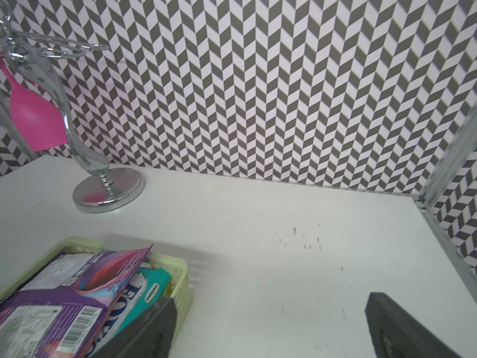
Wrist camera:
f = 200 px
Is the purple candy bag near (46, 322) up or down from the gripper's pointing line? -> down
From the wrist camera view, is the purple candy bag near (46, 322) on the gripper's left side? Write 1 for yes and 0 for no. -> 1
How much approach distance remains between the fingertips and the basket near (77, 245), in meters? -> approx. 0.187 meters
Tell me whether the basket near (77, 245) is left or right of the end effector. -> left
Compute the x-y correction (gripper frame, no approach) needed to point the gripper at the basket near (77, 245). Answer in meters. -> 0.295 meters left / 0.136 meters down
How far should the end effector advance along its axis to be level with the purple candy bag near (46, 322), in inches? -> approx. 3.0 inches
